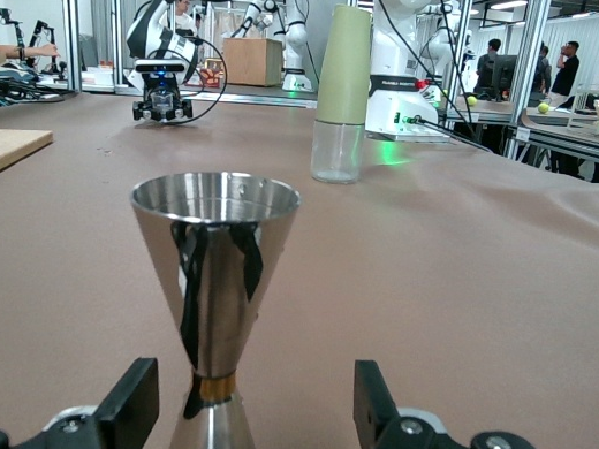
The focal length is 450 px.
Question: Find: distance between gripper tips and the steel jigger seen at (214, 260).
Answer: Around 7.6cm, I'd say.

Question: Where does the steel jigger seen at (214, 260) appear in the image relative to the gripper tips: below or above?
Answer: The steel jigger seen at (214, 260) appears above the gripper tips in the image.

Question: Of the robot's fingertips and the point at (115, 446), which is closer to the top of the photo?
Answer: The robot's fingertips are closer to the top edge than the point at (115, 446).

